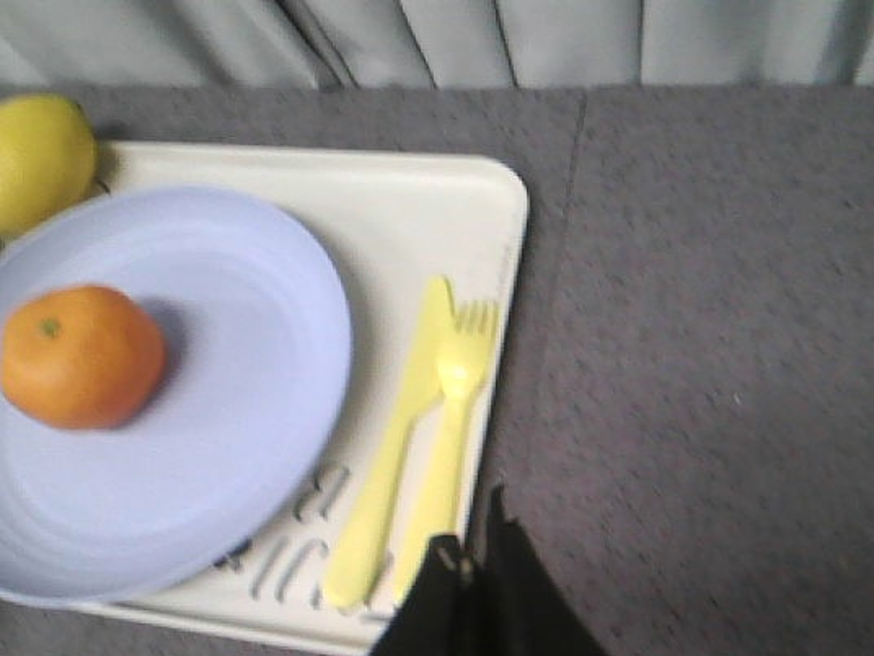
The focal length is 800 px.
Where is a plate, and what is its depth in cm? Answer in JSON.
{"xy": [95, 514], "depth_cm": 38.9}
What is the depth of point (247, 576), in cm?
36.4
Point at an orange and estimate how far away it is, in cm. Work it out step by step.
Location: (83, 351)
Edge pixels: (72, 428), (92, 284)
Size in pixels = √((92 - 72)² + (428 - 284)²) = 145 px
Real size ≈ 6.7 cm
Distance from the camera = focal length × real size / size in pixels = 800 × 6.7 / 145 = 37.0 cm
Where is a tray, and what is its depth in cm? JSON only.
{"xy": [398, 219], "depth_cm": 43.2}
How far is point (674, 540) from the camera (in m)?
0.346
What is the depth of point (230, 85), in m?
0.503
